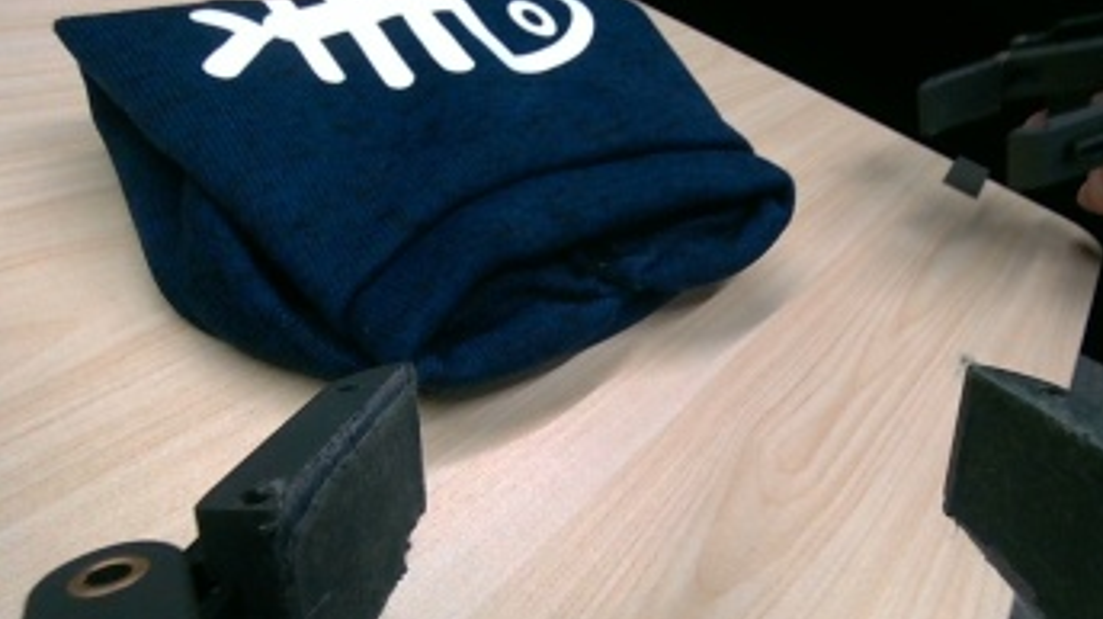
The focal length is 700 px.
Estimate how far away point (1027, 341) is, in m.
0.297
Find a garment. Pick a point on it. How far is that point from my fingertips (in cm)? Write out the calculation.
Where the fingertips would meet: at (684, 405), depth ≈ 11.4 cm
Garment: at (437, 171), depth ≈ 20.1 cm
Forward = object depth - fingertip depth = 20.1 - 11.4 = 8.7 cm
Right of the fingertips ≈ -6.4 cm
Down from the fingertips ≈ -6.2 cm
Distance = √(forward² + right² + down²) = √(8.7² + (-6.4)² + (-6.2)²) = 12.5 cm
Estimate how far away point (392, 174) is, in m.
0.197
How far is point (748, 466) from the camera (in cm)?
20.6
